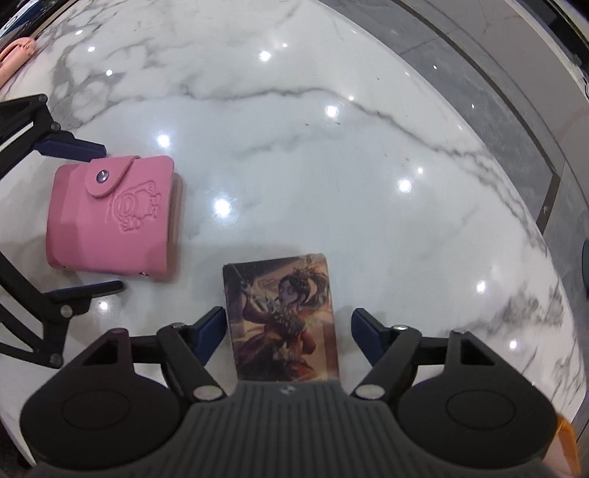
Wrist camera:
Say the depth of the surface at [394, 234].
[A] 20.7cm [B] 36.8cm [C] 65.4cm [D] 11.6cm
A
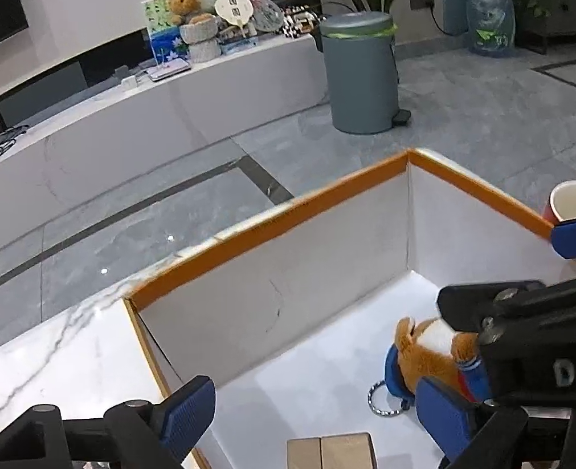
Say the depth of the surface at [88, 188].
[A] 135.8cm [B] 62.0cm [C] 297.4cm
A
